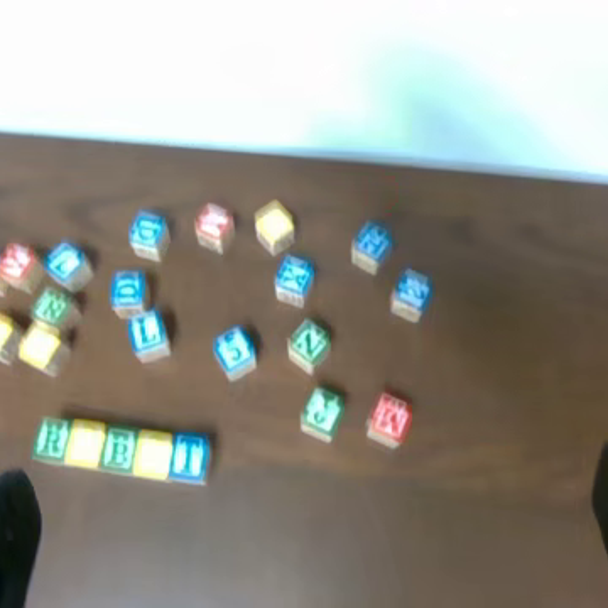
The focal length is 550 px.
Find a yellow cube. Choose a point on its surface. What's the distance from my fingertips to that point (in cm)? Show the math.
Where the fingertips would meet: pixel (297, 502), depth ≈ 9.5 cm
Yellow cube: pixel (88, 431), depth ≈ 48.2 cm
Forward = object depth - fingertip depth = 48.2 - 9.5 = 38.7 cm
Right of the fingertips ≈ -18.5 cm
Down from the fingertips ≈ 8.0 cm
Total distance = √(forward² + right² + down²) = √(38.7² + (-18.5)² + 8.0²) = 43.6 cm
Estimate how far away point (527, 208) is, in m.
0.61
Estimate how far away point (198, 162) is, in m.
0.64
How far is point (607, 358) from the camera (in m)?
0.54
